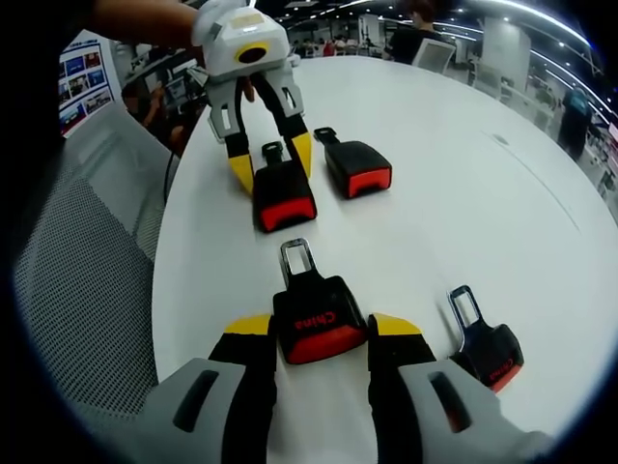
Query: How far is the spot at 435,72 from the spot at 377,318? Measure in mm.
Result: 1284 mm
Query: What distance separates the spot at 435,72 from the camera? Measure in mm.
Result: 734 mm
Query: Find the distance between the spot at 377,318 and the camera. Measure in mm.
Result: 96 mm
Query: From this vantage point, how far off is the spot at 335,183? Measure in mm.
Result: 206 mm
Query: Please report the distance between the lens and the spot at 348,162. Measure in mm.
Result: 181 mm
